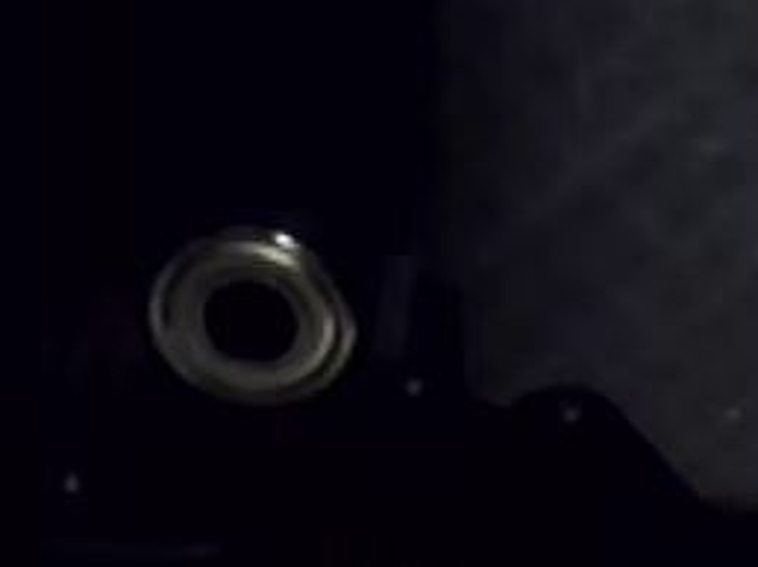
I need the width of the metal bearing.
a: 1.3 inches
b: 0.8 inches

a

